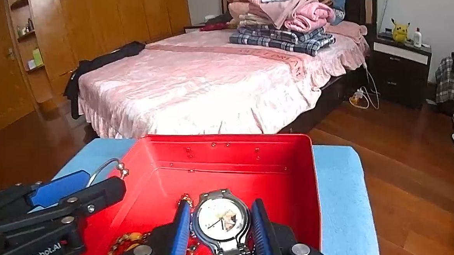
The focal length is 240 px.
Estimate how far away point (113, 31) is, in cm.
272.2
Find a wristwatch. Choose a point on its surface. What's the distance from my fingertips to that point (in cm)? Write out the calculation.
Where the fingertips would meet: at (222, 211), depth ≈ 12.9 cm
Wristwatch: at (221, 219), depth ≈ 11.1 cm
Forward = object depth - fingertip depth = 11.1 - 12.9 = -1.8 cm
Right of the fingertips ≈ -0.1 cm
Down from the fingertips ≈ -0.1 cm
Total distance = √(forward² + right² + down²) = √((-1.8)² + (-0.1)² + (-0.1)²) = 1.8 cm
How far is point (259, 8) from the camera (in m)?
1.173
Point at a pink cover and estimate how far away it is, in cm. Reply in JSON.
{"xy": [312, 16], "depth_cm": 103.3}
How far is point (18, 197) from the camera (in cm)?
12.9
